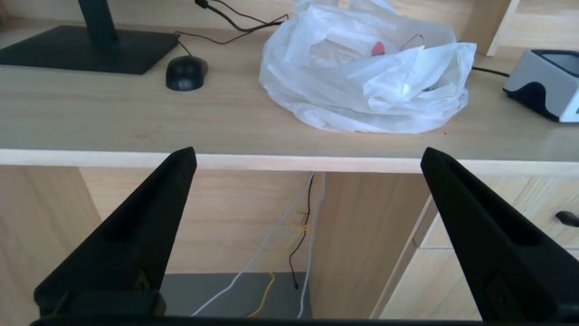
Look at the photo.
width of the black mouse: 5.3 cm.
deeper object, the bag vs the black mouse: The black mouse.
